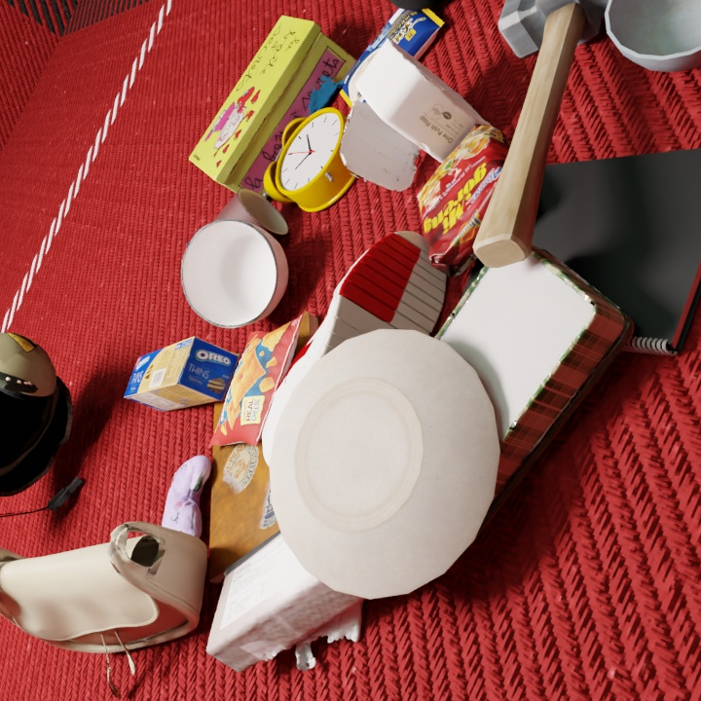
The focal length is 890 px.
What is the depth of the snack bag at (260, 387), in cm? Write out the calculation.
Opposite edges: (303, 313), (240, 443)
True span ≈ 14.1 cm
Span in pixels = √((303 − 240)² + (443 − 313)²) = 144 px
Depth = focal length × true span / span in pixels = 890 × 14.1 / 144 = 87.1 cm
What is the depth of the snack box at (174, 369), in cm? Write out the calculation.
Opposite edges: (131, 373), (232, 373)
True span ≈ 11.3 cm
Span in pixels = 232 − 131 = 101 px
Depth = focal length × true span / span in pixels = 890 × 11.3 / 101 = 99.6 cm
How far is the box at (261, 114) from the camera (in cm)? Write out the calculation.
Opposite edges: (318, 25), (215, 181)
True span ≈ 23.4 cm
Span in pixels = √((318 − 215)² + (181 − 25)²) = 187 px
Depth = focal length × true span / span in pixels = 890 × 23.4 / 187 = 111.4 cm
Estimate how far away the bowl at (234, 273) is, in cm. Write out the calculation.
Opposite edges: (231, 220), (231, 328)
True span ≈ 11.7 cm
Span in pixels = 328 − 220 = 108 px
Depth = focal length × true span / span in pixels = 890 × 11.7 / 108 = 96.4 cm
